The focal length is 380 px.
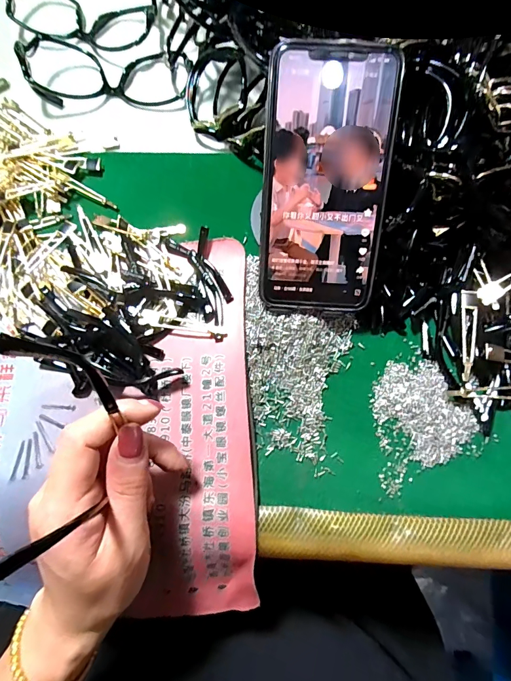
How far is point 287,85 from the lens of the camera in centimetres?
23.0

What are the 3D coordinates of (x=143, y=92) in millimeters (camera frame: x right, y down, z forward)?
(-104, -231, 358)

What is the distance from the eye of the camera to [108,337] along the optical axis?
0.931ft

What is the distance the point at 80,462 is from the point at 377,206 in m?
0.23

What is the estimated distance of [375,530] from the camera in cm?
25.4

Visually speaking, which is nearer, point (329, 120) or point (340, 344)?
point (329, 120)

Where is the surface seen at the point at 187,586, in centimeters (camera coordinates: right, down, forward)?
(-4.9, 17.7, 27.6)

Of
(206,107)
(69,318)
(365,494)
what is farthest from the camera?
(206,107)

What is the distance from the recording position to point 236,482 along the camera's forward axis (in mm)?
256

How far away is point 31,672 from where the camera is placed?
0.696 feet

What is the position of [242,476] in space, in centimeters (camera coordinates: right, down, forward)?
(-0.9, 9.0, 25.5)

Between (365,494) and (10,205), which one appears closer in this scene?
(365,494)

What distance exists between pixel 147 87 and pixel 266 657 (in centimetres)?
50.2

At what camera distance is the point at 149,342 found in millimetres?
285

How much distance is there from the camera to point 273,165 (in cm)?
24.5

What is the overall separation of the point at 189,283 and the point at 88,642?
233 millimetres

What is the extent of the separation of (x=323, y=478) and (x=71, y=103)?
15.35 inches

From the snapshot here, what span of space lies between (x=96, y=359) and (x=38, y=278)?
83 mm

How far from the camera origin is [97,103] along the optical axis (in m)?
0.35

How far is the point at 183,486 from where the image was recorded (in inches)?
10.31

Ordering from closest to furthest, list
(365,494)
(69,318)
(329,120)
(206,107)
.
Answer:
(329,120) < (365,494) < (69,318) < (206,107)

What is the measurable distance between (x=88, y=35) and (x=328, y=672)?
0.60m

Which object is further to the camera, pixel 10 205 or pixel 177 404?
pixel 10 205
